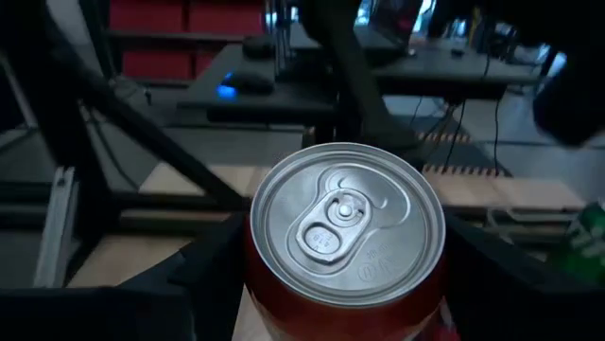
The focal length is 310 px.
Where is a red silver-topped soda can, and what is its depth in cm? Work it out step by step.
Location: (345, 233)
Endpoints: (246, 242), (443, 242)
Apparent size = 443 - 246 = 197 px
Physical size ≈ 5.2 cm
Distance = focal length * physical size / apparent size = 310 * 5.2 / 197 = 8.2 cm
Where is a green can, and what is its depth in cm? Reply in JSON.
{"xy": [579, 256], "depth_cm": 33.2}
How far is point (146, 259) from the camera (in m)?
0.389
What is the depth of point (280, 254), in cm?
7.9
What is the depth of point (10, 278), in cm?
34.5
